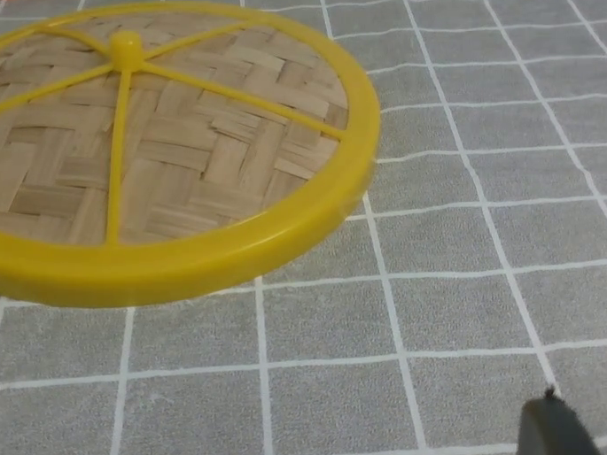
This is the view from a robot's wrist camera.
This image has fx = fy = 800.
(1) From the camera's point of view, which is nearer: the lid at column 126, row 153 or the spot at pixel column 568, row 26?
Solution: I'd say the lid at column 126, row 153.
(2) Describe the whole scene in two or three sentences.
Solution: A round, yellow-rimmed object with a woven, tan centre and yellow spokes meeting at a small knob lies at the upper left. It rests on a grey cloth with a grid of white lines. Part of a dark object, probably the gripper, pokes in at the lower right corner.
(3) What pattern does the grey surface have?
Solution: It has a grid of white lines forming squares.
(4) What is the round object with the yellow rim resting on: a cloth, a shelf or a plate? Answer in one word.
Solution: Cloth
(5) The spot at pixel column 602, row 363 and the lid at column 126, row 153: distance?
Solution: Around 7.8 inches, point to point.
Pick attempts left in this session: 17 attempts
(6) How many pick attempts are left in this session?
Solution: There are 17 attempts left.
